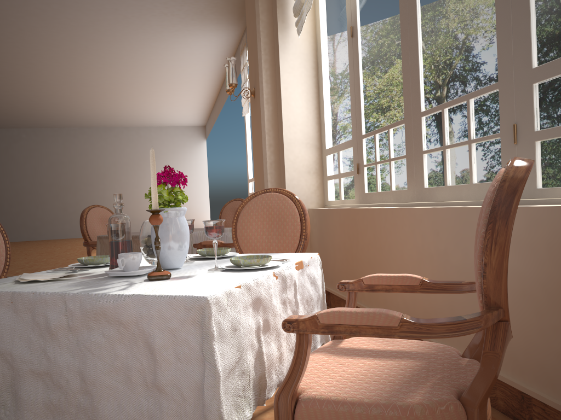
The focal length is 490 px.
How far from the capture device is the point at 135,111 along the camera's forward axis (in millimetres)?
15220

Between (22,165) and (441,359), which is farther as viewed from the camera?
(22,165)

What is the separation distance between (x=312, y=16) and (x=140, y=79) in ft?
26.8

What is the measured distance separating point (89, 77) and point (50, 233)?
8.27 m

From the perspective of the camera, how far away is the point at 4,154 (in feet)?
56.0

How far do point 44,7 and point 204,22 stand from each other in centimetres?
244

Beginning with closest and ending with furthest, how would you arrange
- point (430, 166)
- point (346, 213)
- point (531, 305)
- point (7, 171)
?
point (531, 305), point (430, 166), point (346, 213), point (7, 171)

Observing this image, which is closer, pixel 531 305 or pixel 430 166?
pixel 531 305

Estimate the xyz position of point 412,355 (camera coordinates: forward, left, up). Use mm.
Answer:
(1285, -349, -371)

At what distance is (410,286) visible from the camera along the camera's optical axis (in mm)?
1415

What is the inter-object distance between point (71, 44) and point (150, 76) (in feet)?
8.35

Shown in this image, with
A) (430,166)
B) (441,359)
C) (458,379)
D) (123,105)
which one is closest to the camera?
(458,379)

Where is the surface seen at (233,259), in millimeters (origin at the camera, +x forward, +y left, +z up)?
(1376, 133, -124)

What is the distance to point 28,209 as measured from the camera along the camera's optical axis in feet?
56.6

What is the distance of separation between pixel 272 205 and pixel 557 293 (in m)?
1.21

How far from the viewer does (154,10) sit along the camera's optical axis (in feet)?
25.1

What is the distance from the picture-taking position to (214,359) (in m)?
0.94

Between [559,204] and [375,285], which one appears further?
[559,204]

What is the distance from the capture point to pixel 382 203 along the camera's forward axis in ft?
10.5

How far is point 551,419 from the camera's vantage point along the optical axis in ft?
5.34

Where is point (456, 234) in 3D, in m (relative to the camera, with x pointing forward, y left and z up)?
(2.11, -0.77, -0.08)

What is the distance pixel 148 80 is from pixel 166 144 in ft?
21.9

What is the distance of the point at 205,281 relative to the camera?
1.13m
